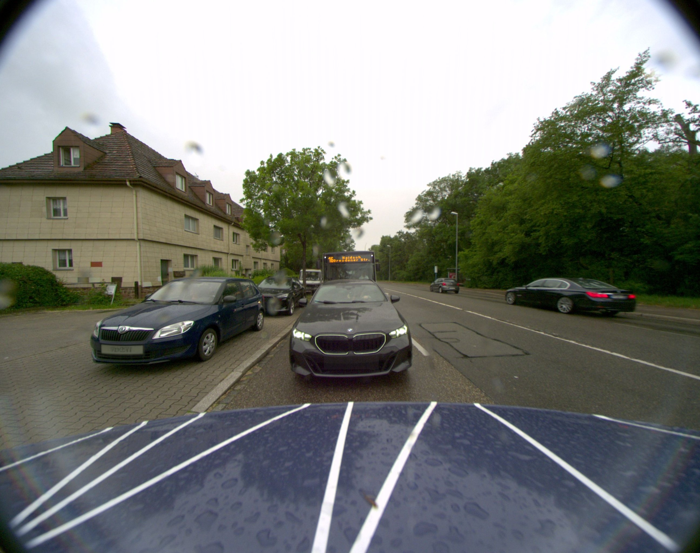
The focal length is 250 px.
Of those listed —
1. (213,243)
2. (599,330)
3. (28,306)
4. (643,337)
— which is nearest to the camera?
(643,337)

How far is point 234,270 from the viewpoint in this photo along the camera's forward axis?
78.0 feet

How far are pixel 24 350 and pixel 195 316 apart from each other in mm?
4523

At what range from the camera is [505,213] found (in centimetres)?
2262

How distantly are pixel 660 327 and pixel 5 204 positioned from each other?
28.4 meters

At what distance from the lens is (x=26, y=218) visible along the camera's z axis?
12517 mm

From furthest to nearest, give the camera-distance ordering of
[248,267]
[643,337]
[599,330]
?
[248,267], [599,330], [643,337]

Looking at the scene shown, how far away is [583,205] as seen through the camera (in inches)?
602

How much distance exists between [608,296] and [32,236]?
2553 centimetres

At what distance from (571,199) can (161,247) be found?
23944mm

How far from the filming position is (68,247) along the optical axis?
41.8ft

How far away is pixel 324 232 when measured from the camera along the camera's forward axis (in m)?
14.2

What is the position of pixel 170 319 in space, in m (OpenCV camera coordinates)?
(-3.01, 0.66, 4.09)

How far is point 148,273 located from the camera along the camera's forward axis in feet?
44.0

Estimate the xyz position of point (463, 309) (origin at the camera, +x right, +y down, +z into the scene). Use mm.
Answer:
(5336, 1414, 11676)

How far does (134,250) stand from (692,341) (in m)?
21.3

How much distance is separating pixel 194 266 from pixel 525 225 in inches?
1071

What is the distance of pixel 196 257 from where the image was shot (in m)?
18.0

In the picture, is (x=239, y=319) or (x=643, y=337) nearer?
(x=239, y=319)

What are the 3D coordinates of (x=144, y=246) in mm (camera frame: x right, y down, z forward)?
(-11058, -1733, 13148)

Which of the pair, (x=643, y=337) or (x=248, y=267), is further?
(x=248, y=267)

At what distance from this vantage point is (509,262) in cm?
2512
